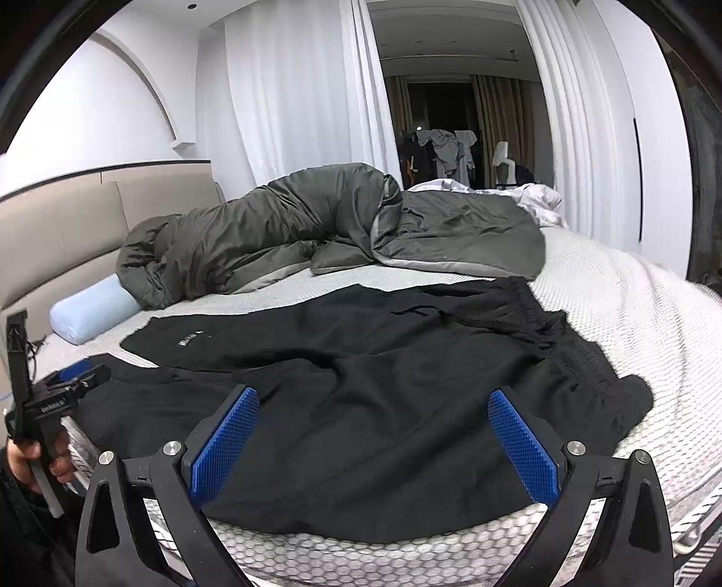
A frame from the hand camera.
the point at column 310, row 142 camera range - 72.3 in
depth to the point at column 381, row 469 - 6.8 in
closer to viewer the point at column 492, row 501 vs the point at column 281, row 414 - The point at column 492, row 501
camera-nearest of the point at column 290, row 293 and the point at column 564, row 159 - The point at column 290, row 293
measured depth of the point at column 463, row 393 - 9.1 in
